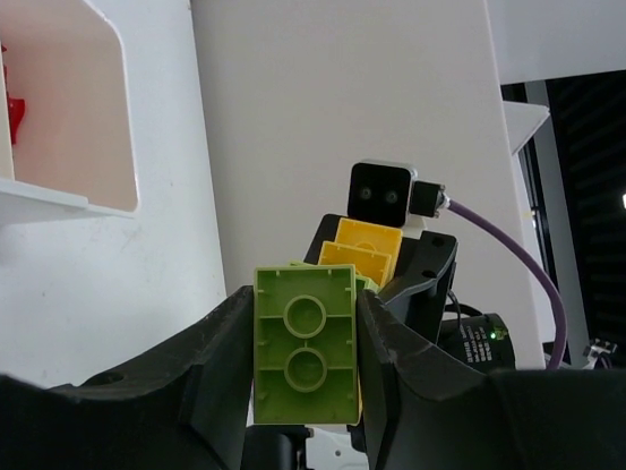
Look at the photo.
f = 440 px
**Question:** Is the surface at (49, 1) more than 20 in from where the picture was taken? Format: JSON
**Answer:** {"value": false}

**Question:** what is distance of the surface at (517, 116) to the camera
In inches, please. A rough figure will do. Format: JSON
**Answer:** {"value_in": 52}

**Question:** What's the camera's distance to the surface at (401, 335)? In inches, please. A rough figure will do. Format: JSON
**Answer:** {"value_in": 4}

**Question:** Relative to the camera, is the surface at (577, 223) nearer than the surface at (206, 71)? Format: JSON
**Answer:** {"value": false}

**Question:** Distance of the surface at (0, 365) from the lens? In inches, please. A rough figure will do. Format: JSON
**Answer:** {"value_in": 12}

**Question:** Straight-line distance, the surface at (0, 365) to the surface at (582, 163)? In inches, please. A rough figure will do. Format: JSON
**Answer:** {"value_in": 133}

